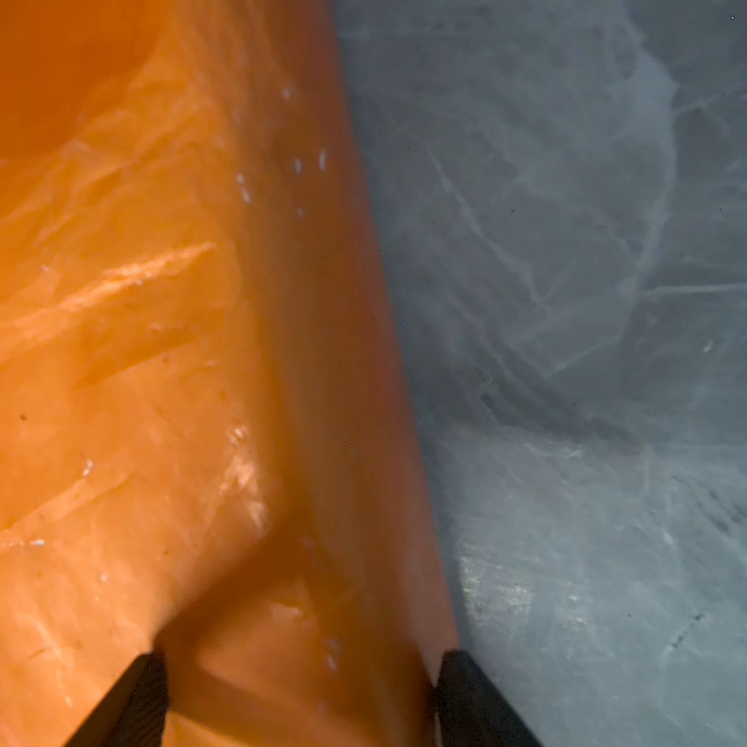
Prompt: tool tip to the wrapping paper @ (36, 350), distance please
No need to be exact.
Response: Around 8 centimetres, I'd say.

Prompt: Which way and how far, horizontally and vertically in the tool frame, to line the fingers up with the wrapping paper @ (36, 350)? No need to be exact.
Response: The gripper should go 5 centimetres left and 6 centimetres up.

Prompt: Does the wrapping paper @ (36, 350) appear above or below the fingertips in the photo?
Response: In the photo, the wrapping paper @ (36, 350) is above the fingertips.

